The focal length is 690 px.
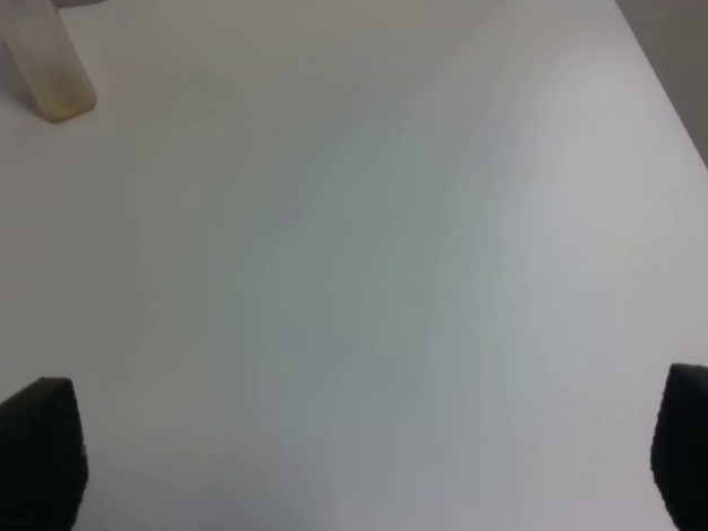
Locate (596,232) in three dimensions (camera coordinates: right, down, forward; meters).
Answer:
(0.173, -0.023, 0.495)

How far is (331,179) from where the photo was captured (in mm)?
525

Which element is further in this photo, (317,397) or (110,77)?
(110,77)

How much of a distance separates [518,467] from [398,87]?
0.340 meters

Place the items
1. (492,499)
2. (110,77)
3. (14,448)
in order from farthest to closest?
1. (110,77)
2. (492,499)
3. (14,448)

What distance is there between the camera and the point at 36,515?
101mm

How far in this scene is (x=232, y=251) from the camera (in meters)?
0.481

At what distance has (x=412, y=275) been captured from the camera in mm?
470

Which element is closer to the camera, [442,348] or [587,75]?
[442,348]

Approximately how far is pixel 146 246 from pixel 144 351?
8.6cm

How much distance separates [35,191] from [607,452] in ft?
1.404

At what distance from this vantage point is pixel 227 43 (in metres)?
0.629

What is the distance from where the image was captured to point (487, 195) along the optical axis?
516 millimetres

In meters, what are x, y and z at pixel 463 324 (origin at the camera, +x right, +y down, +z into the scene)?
(0.071, 0.038, 0.446)

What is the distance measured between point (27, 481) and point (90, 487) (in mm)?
311

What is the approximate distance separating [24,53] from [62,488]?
0.480 meters

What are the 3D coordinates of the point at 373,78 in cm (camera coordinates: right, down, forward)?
(1.7, -16.2, 60.1)

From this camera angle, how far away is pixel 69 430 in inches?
4.44

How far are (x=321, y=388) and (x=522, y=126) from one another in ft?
0.939

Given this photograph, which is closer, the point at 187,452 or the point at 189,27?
the point at 187,452

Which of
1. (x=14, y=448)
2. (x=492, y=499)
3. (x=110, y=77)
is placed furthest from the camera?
(x=110, y=77)

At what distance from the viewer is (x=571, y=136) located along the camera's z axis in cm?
55.7

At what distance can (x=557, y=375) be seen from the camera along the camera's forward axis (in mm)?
424
